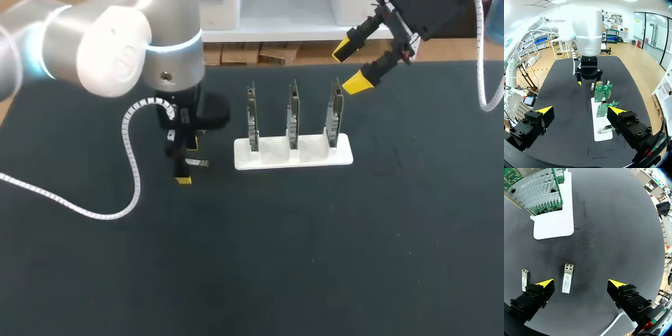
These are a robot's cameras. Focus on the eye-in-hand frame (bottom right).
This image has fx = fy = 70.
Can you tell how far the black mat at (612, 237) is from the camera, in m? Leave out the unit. 0.139
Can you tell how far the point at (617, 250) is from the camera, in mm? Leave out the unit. 140
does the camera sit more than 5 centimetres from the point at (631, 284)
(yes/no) Yes
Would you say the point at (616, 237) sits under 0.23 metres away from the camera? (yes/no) Yes
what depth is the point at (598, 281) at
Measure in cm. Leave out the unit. 13.4
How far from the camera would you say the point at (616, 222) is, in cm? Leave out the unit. 14.2
